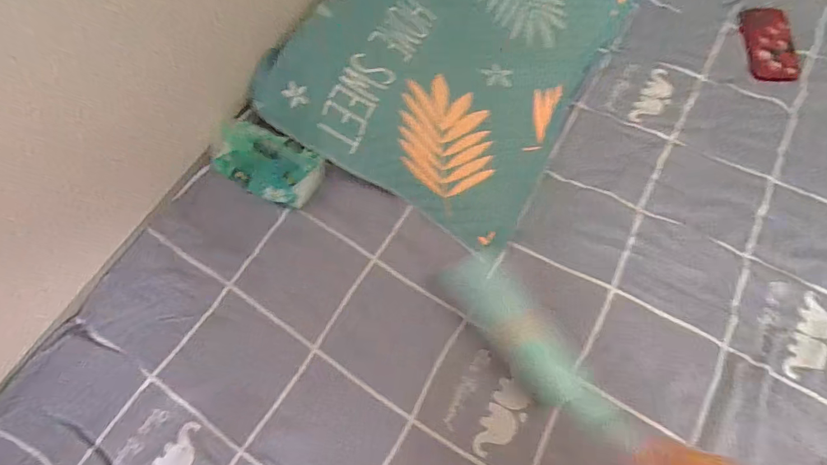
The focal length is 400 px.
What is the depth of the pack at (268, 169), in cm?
60.5
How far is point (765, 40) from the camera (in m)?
0.693
